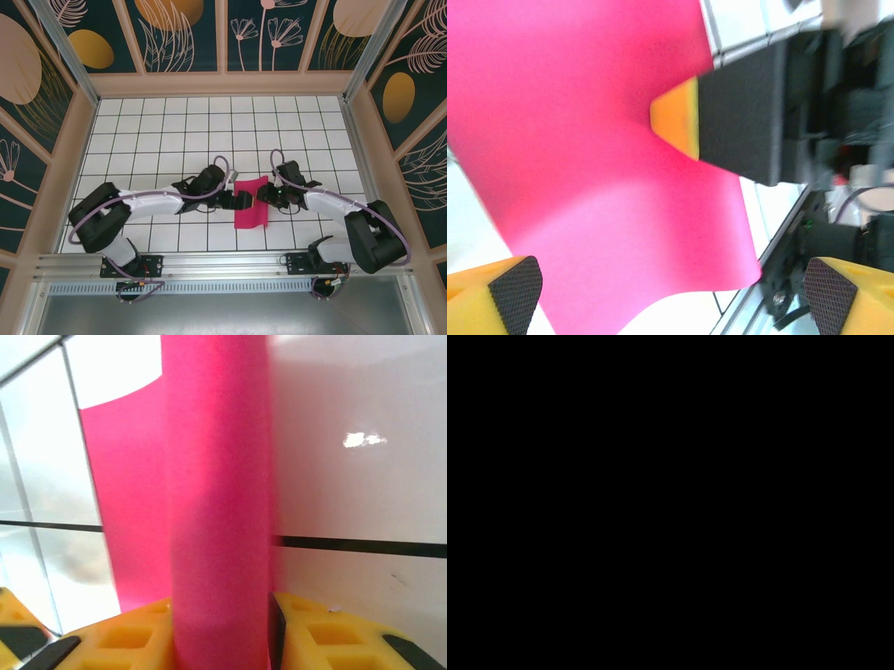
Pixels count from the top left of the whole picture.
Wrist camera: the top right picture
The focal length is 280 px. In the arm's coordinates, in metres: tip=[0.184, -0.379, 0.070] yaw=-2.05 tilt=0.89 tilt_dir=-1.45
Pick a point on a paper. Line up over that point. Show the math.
Paper: pixel (586, 139)
Going straight down, the gripper lands at: (575, 234)
Offset right in the picture ≈ 0.007 m
Offset up in the picture ≈ 0.050 m
Picture right, in the arm's axes = (cos(yaw), sin(yaw)) = (cos(-2.05), sin(-2.05)) = (-0.461, -0.887)
Picture up, in the arm's axes = (-sin(yaw), cos(yaw)) = (0.887, -0.461)
Move = offset right × picture right + offset up × picture up = 0.007 × (-0.461, -0.887) + 0.050 × (0.887, -0.461) = (0.041, -0.029) m
Target = tip + move = (0.184, -0.379) + (0.041, -0.029) = (0.225, -0.408) m
Distance to move = √(0.041² + (-0.029)²) = 0.050 m
Lined up before the move (within 0.02 m)? 0.050 ≥ 0.02, so no
